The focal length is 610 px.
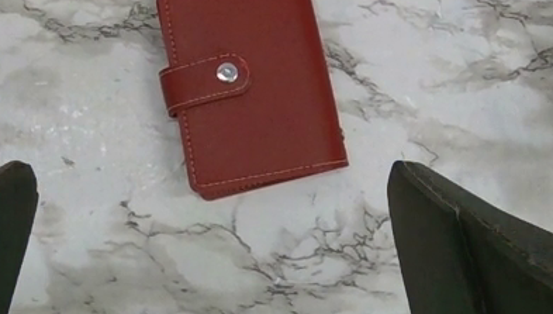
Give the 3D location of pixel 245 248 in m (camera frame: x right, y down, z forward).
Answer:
(-0.015, 0.043, 0.298)

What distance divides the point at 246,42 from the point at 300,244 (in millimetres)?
101

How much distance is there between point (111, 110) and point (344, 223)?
0.126 metres

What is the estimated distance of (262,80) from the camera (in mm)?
285

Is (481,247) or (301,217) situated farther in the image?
(301,217)

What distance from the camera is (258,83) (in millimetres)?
285

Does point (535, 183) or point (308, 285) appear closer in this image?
point (308, 285)

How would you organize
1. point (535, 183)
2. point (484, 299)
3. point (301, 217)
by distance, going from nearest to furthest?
point (484, 299) → point (301, 217) → point (535, 183)

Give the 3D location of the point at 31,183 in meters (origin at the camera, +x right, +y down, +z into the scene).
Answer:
(-0.059, 0.006, 0.145)

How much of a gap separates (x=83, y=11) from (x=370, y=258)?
186mm

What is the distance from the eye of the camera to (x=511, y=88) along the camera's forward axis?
0.329 meters

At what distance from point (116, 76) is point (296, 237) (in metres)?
0.117

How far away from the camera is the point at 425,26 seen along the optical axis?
0.322m

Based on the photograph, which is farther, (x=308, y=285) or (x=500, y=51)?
(x=500, y=51)

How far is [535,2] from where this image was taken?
33.6 cm

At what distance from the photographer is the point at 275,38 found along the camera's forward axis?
0.288 meters

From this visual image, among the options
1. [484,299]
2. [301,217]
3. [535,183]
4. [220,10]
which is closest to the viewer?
[484,299]

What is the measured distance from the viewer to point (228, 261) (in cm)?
29.6

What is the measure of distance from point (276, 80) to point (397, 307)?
12.6cm

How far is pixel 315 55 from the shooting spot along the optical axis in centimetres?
29.3

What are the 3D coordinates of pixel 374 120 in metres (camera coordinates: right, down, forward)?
(0.050, -0.019, 0.314)

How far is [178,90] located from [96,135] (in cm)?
4.7

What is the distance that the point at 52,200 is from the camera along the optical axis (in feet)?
0.924
